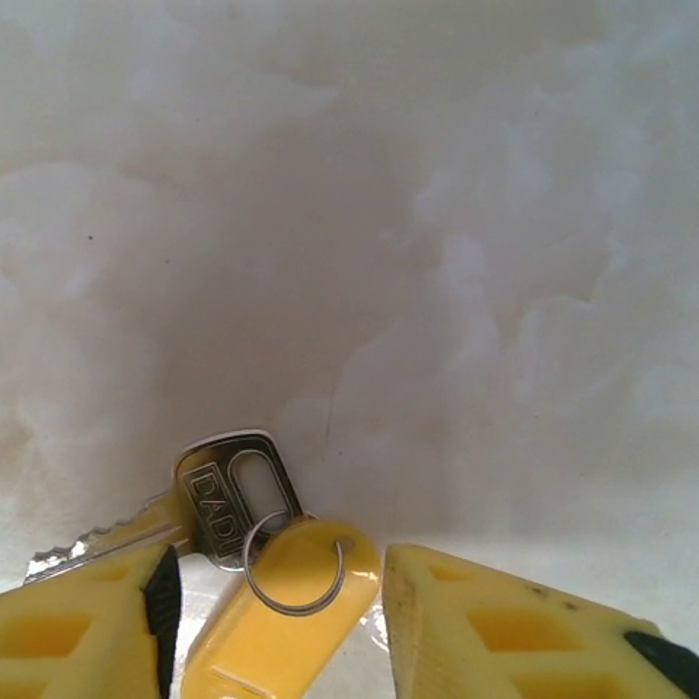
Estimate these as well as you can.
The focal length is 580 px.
Need the left-right offset of the keys located at (x=230, y=488) wrt the fingertips. [metres]
=> left 0.009
which direction should the robot hand go, and how much, to face the yellow tag located at (x=277, y=619) straight on
[metres]
=> left 0.001, then down 0.016
The yellow tag located at (x=277, y=619) — depth? [metres] Number only.
=> 0.104
How far back from the lens is the keys located at (x=230, y=488)? [metres] Number only.
=> 0.103
